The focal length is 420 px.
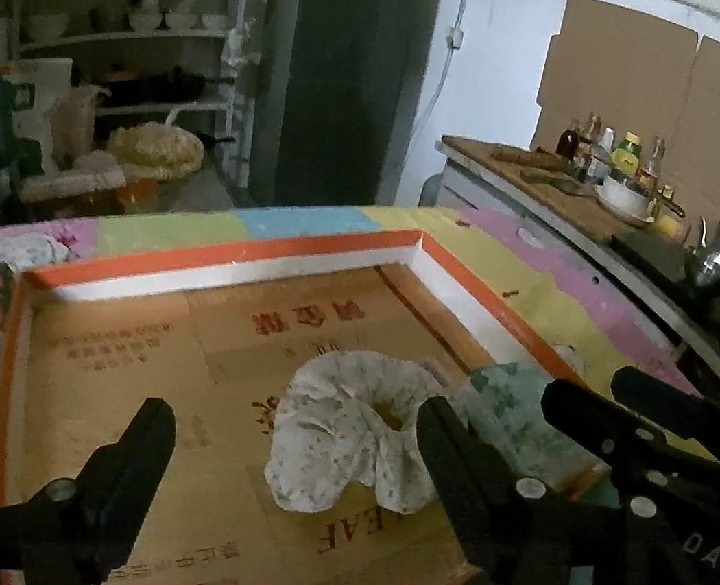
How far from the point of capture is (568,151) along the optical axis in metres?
1.271

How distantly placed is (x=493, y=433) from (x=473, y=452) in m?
0.115

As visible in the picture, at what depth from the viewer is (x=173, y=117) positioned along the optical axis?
105.2 cm

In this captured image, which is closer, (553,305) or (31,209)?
(553,305)

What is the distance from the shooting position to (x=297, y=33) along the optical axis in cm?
148.3

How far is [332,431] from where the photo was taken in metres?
0.166

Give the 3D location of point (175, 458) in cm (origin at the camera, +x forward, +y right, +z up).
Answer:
(16.5, -8.0, -7.5)

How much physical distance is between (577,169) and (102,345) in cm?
135.6

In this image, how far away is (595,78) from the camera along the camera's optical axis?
1.145 m

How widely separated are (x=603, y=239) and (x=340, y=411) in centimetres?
80.8

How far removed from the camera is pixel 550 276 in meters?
0.397

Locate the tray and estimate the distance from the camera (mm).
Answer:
[229, 254], 263 mm

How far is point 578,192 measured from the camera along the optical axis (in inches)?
39.63

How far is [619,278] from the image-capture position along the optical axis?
73.9cm

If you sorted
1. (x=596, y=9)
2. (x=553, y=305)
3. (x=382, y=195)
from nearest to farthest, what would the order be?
(x=553, y=305) → (x=596, y=9) → (x=382, y=195)

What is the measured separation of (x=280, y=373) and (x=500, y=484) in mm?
162

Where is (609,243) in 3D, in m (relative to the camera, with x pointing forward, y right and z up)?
(0.770, 0.528, 0.100)

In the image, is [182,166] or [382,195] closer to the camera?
[182,166]
